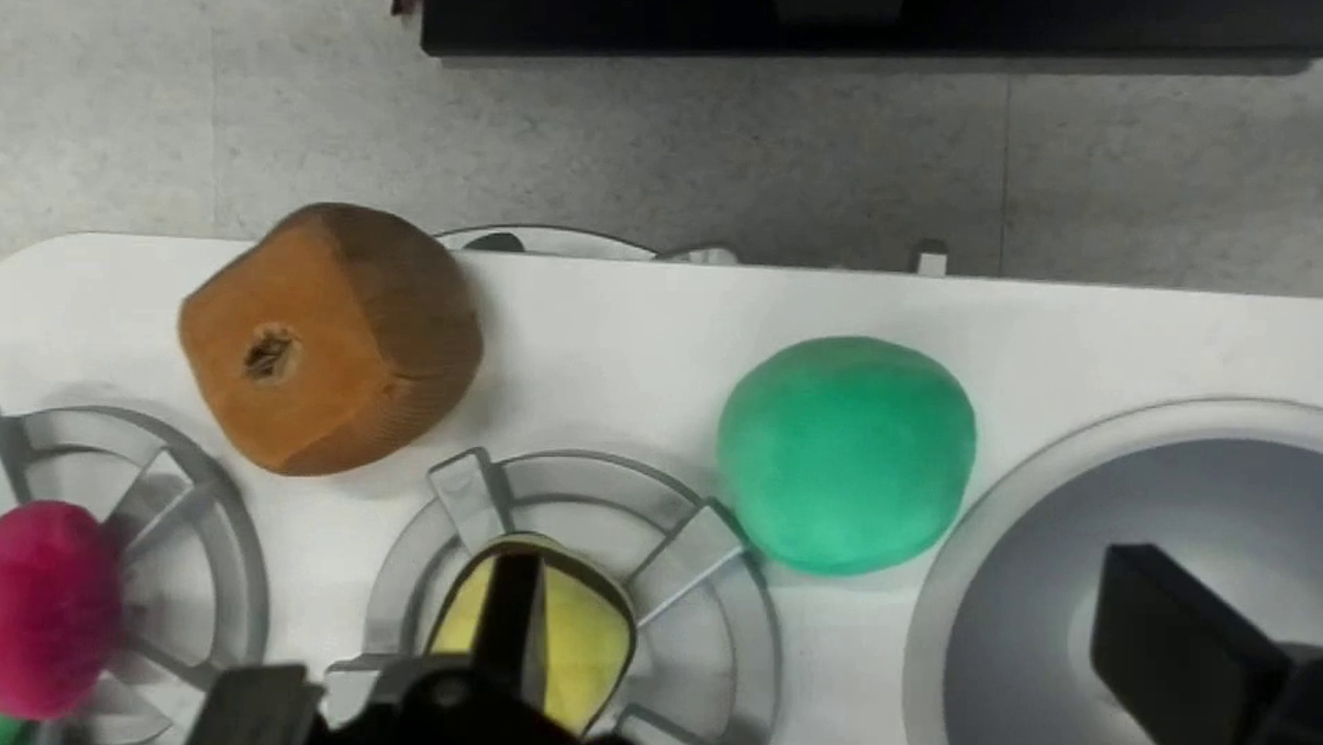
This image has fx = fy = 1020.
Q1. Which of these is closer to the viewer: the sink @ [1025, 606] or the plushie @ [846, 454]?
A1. The plushie.

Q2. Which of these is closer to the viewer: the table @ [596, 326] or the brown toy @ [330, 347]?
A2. The brown toy.

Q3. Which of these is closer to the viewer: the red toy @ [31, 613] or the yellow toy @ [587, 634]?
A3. The yellow toy.

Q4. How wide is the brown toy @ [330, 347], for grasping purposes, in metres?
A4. 0.08 m.

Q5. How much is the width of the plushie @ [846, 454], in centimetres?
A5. 7 cm.

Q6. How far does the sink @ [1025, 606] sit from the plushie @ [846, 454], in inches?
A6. 3 in.

